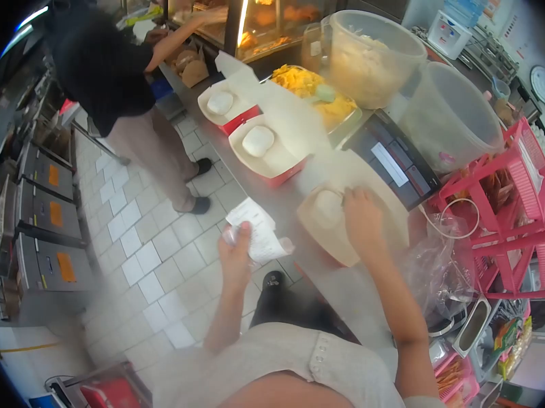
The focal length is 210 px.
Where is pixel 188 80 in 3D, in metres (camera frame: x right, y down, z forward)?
(-0.300, -0.438, 0.604)

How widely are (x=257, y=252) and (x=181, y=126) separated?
4.860ft

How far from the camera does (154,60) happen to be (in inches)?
17.03

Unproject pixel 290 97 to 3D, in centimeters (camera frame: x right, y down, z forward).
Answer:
(3.7, -23.0, 41.0)

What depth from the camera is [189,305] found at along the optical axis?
1.186 meters

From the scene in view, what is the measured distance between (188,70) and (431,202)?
0.864 m

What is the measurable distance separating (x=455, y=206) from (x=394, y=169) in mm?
281

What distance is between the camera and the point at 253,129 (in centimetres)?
54.4

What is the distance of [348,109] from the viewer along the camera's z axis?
0.527m

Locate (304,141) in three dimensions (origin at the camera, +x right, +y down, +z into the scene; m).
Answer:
(0.073, -0.149, 0.475)

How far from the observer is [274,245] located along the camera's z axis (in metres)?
0.336

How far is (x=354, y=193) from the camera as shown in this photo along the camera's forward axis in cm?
35.8

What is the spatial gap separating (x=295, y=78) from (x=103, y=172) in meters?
1.847

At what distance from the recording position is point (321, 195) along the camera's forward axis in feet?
1.597

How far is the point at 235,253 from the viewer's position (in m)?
0.343

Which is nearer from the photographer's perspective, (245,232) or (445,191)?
(245,232)

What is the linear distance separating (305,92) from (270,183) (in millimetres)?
274

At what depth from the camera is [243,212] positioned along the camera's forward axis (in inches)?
14.11

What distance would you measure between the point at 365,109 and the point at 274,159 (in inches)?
13.71
